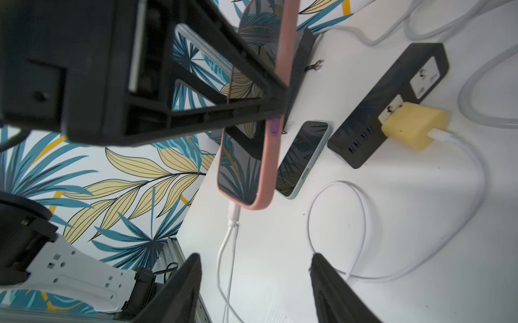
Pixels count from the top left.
Prompt: what depth is the pale green phone at x=302, y=160 at
Response: 334 mm

Prompt: What's the end-to-end length of the pale green phone at x=302, y=160?
Response: 147 mm

Prompt: Compute the norm of the vector from the black power strip at x=392, y=104 to the yellow charger at x=414, y=128.
Response: 38 mm

